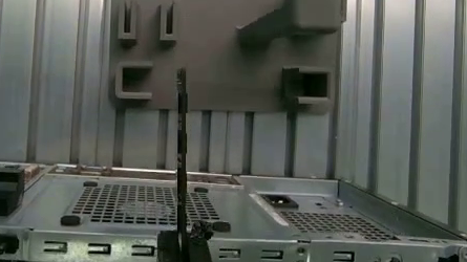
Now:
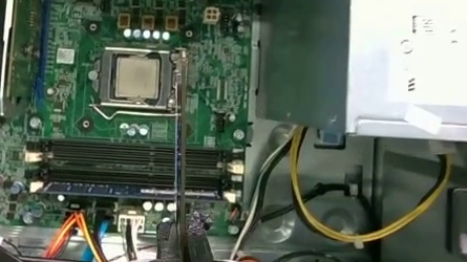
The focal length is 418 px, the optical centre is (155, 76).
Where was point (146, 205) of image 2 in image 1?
out of view
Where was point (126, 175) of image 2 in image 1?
out of view
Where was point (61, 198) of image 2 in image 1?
out of view
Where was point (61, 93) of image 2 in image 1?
out of view
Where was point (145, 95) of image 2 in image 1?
out of view
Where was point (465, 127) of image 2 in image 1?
out of view
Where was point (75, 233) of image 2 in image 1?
out of view
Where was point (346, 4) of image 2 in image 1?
out of view
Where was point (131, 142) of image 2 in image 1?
out of view
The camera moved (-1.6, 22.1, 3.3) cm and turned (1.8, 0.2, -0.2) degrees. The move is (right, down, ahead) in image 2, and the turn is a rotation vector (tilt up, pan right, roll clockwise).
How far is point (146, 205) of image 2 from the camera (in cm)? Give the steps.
Same point in image 1: out of view, so can't triangulate
Depth: about 30.8 cm
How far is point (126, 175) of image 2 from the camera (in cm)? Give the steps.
Same point in image 1: out of view, so can't triangulate
Depth: about 31.4 cm
